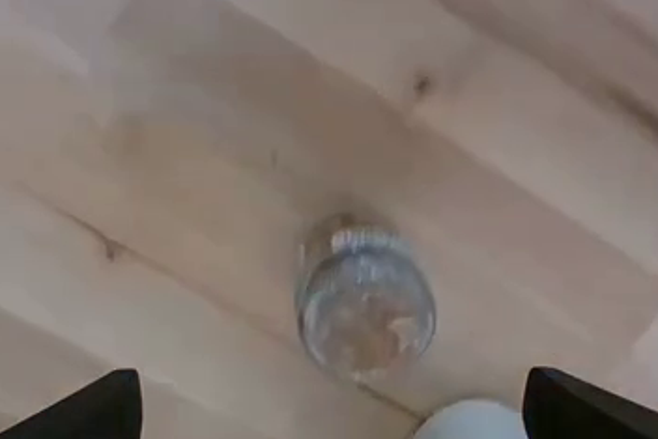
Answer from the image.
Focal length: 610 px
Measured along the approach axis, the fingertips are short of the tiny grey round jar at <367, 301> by 5.9 cm.
